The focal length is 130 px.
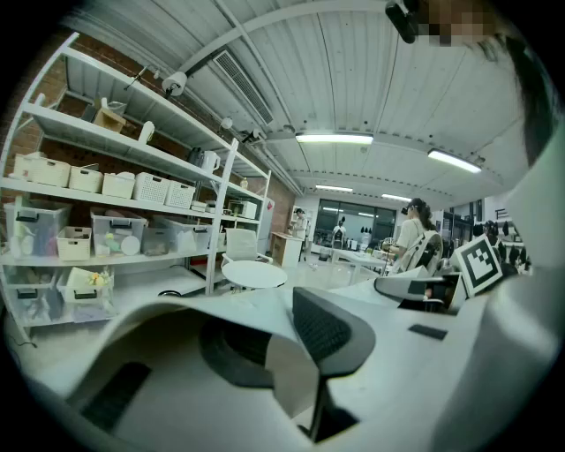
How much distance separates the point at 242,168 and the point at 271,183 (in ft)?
5.922

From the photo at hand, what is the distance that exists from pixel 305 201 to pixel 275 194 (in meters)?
1.608

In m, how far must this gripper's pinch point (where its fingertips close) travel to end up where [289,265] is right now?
3.330

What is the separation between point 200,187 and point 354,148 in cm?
296.8

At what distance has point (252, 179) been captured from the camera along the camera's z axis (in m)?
2.985

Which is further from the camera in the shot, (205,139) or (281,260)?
(281,260)

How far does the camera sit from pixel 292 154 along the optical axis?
3.220 meters

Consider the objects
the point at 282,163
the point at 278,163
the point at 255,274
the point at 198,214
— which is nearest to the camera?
the point at 255,274

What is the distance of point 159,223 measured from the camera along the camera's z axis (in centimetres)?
106.3

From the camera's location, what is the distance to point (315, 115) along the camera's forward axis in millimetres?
1772

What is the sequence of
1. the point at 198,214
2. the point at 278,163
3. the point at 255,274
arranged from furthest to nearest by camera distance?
the point at 278,163
the point at 198,214
the point at 255,274

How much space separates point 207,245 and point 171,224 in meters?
0.464

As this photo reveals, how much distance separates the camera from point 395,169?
253.6 centimetres

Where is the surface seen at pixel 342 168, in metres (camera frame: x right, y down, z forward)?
(1.640, -1.565, 3.357)

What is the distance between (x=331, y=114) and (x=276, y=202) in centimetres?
305.1

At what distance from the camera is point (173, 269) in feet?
4.733

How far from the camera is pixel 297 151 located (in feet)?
9.922

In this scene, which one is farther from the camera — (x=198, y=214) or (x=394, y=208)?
(x=394, y=208)

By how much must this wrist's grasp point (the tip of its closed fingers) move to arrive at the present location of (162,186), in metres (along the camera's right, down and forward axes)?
(-0.981, -0.359, 0.728)

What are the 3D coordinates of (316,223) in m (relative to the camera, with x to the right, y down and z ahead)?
(1.347, -0.023, 5.258)

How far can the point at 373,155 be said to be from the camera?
2.387 metres

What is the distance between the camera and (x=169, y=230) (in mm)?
944

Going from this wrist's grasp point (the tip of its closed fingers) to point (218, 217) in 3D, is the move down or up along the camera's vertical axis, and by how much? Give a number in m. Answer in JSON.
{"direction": "up", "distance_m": 0.133}

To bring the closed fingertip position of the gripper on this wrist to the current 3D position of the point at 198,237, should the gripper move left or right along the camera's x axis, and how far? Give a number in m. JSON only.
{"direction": "left", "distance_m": 0.892}

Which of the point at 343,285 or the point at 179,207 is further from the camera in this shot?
the point at 343,285

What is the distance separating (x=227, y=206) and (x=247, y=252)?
1.105 meters

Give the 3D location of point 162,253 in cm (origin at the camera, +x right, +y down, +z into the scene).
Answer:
(-103.9, 25.5, 90.5)
